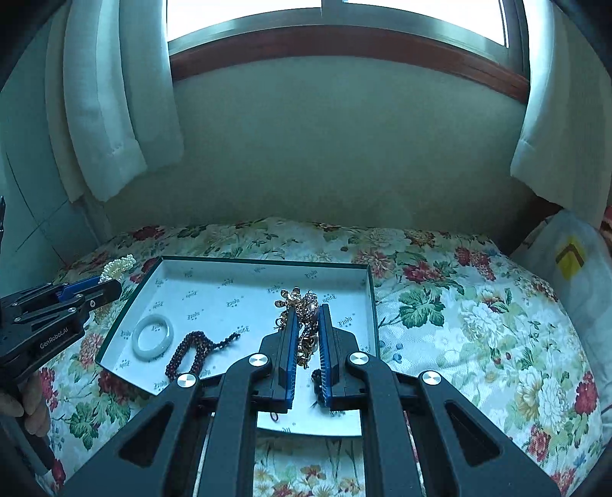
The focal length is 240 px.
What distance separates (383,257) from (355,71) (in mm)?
360

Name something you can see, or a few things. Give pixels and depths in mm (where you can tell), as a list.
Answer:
- pale jade bangle (152, 337)
- white bag (570, 260)
- dark red bead string (195, 350)
- floral cloth (459, 306): 278 mm
- box (229, 275): 337 mm

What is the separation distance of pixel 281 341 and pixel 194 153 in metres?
0.518

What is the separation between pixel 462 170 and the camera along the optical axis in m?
0.431

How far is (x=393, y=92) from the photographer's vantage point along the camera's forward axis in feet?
1.160

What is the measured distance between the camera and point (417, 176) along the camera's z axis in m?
0.459

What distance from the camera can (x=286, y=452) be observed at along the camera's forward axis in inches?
6.25

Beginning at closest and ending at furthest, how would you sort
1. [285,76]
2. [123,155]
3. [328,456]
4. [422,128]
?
[328,456], [123,155], [285,76], [422,128]

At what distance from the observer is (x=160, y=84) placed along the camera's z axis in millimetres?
291

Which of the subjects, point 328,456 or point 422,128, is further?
point 422,128

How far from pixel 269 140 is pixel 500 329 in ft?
1.736

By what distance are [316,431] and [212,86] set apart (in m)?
0.586

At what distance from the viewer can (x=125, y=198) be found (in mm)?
525

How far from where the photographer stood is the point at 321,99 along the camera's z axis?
0.381 meters

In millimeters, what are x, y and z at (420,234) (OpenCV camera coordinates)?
(230, -44, 445)

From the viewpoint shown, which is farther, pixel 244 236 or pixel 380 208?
pixel 380 208

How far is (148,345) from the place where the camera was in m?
0.243

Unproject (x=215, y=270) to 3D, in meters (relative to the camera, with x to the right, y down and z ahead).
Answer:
(-0.141, 0.022, 0.337)
